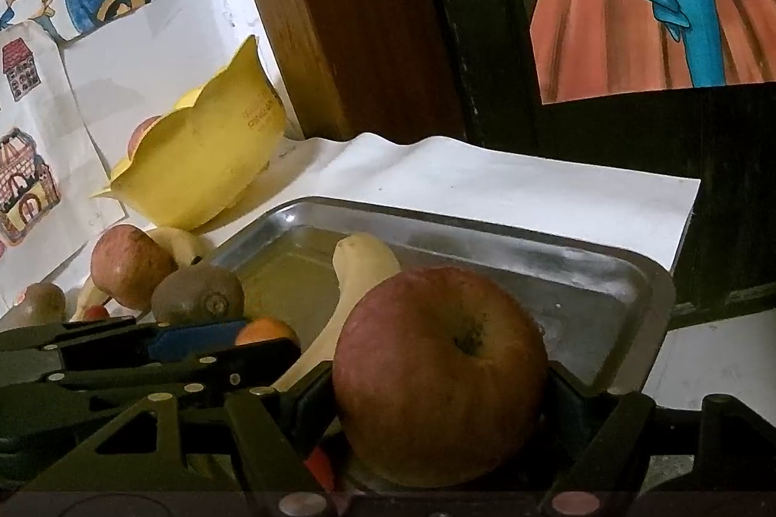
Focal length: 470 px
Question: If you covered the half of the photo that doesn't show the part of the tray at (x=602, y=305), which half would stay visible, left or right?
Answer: Right.

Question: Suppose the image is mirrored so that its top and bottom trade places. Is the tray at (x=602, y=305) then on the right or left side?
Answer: Right.

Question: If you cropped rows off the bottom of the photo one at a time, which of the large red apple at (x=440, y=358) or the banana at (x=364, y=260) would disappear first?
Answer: The large red apple.

